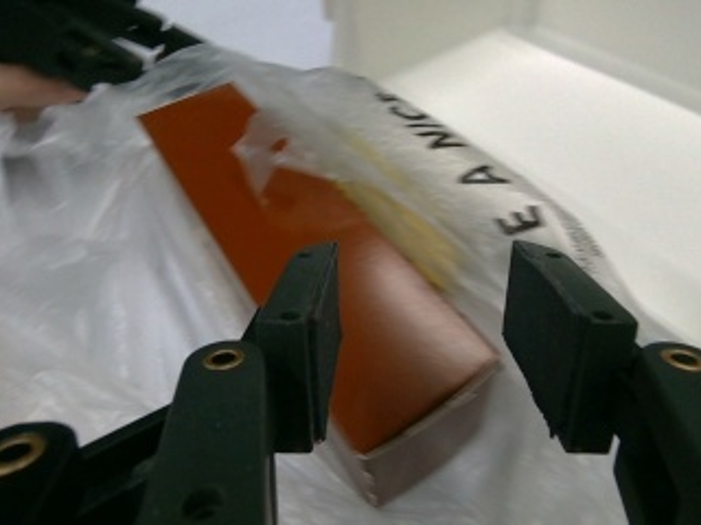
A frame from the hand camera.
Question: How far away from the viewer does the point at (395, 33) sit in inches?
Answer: roughly 12.0 inches

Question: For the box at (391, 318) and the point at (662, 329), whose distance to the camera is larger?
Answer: the point at (662, 329)

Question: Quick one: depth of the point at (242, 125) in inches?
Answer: roughly 8.1 inches

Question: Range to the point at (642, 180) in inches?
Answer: roughly 9.5 inches

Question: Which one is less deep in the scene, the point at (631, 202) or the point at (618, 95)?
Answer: the point at (631, 202)

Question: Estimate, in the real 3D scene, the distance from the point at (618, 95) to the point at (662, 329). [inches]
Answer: roughly 7.1 inches

